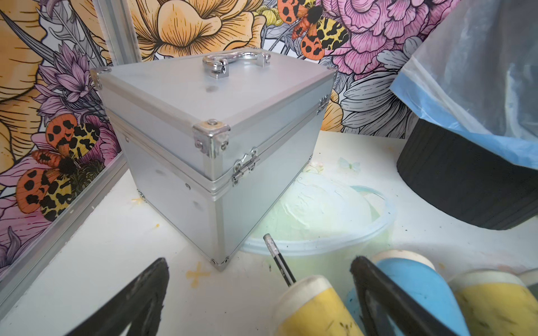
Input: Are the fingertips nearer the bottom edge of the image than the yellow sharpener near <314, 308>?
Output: No.
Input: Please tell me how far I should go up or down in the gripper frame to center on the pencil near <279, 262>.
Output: The up/down move of the end effector in its own frame that lines it up with the pencil near <279, 262> is 4.7 cm down.
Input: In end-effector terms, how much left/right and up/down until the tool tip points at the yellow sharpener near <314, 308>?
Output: It needs 3.1 cm to the right and 3.6 cm down.
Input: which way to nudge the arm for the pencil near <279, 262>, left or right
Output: Right, judging by the image.
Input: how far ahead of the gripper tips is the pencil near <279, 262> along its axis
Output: About 3.9 cm, forward only.
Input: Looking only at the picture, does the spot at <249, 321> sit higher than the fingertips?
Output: No.
